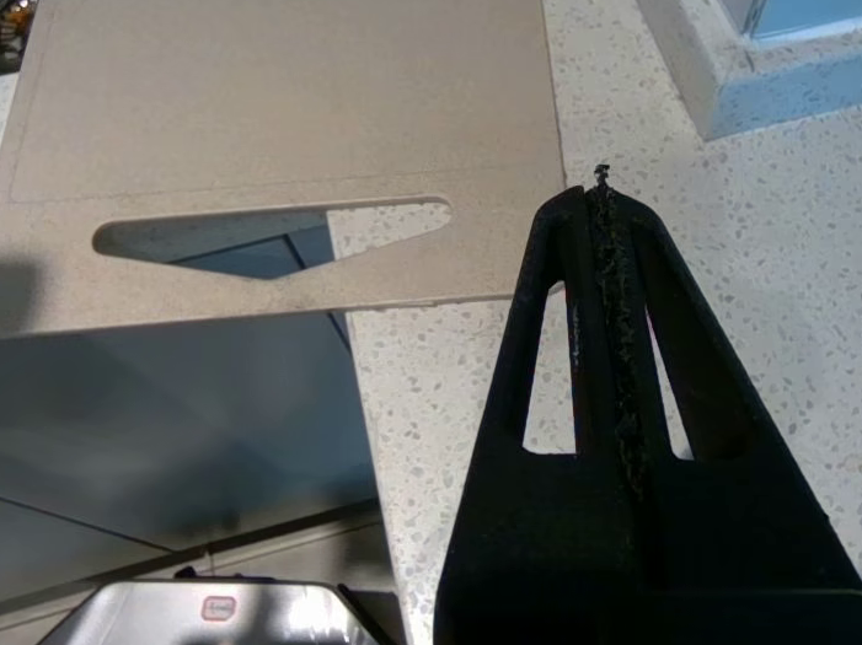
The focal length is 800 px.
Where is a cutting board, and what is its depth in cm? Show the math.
Position in the image: (289, 57)
Opposite edges: (23, 69), (543, 29)
Size in pixels = sqrt((543 - 23)**2 + (69 - 29)**2) = 522 px
True size ~ 24.4 cm
Depth = focal length * true size / size in pixels = 800 * 24.4 / 522 = 37.4 cm
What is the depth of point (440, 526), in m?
0.281
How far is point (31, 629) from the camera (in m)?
0.968
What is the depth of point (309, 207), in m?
0.337
